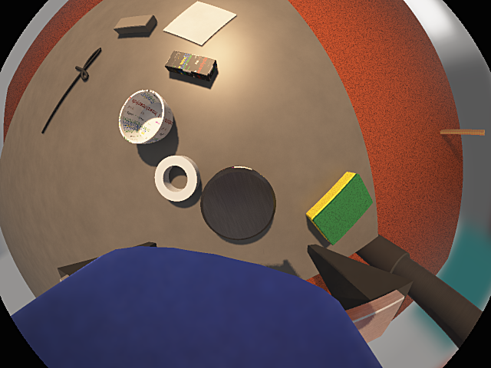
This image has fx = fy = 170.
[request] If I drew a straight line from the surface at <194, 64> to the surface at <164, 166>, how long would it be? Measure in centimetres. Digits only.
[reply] 13.3
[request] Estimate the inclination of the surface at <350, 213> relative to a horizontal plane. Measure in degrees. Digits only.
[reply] 0
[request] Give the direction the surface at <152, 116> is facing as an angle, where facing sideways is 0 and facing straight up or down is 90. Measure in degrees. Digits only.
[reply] 90
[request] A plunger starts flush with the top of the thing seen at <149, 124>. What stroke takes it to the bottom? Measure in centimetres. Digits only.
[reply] 3.6
